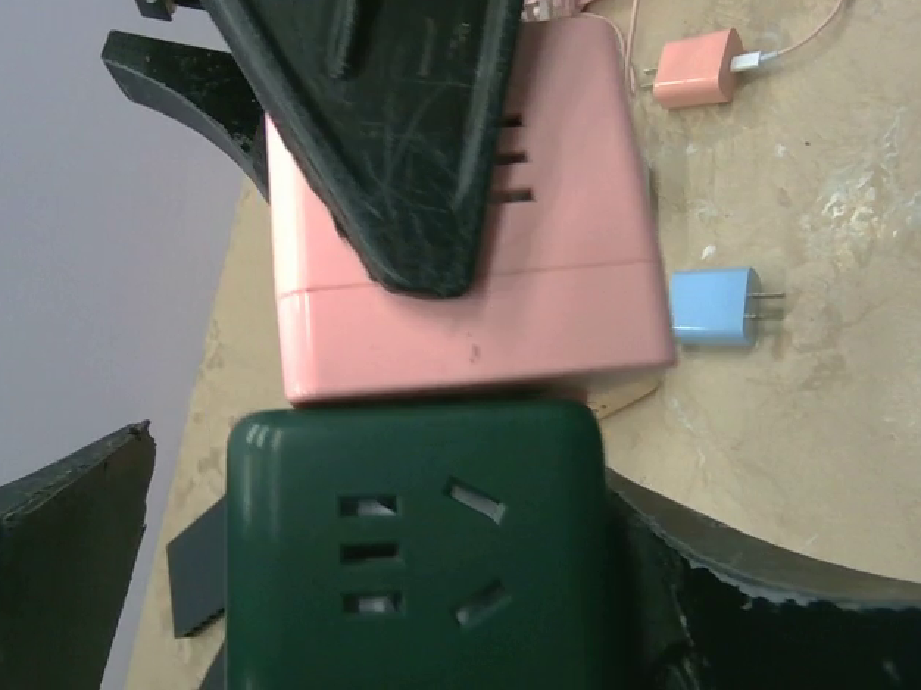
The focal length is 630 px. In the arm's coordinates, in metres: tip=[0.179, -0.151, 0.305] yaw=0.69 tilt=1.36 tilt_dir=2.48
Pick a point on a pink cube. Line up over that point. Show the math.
Pink cube: at (559, 321)
Going straight down, the gripper lands at: (739, 544)
Error right in the picture ≈ 0.070 m (measured parallel to the ground, though from here the point appears left of the landing spot)
Error up in the picture ≈ 0.000 m
Picture right, in the arm's axes = (cos(yaw), sin(yaw)) = (cos(0.69), sin(0.69)) = (0.771, 0.637)
Picture up, in the arm's axes = (-sin(yaw), cos(yaw)) = (-0.637, 0.771)
Move = error right × picture right + error up × picture up = 0.070 × (0.771, 0.637) + 0.000 × (-0.637, 0.771) = (0.054, 0.045) m
Target = tip + move = (0.179, -0.151) + (0.054, 0.045) = (0.233, -0.106) m
Length of the move = √(0.054² + 0.045²) = 0.070 m
Already lined up (within 0.02 m)? 0.070 ≥ 0.02, so no
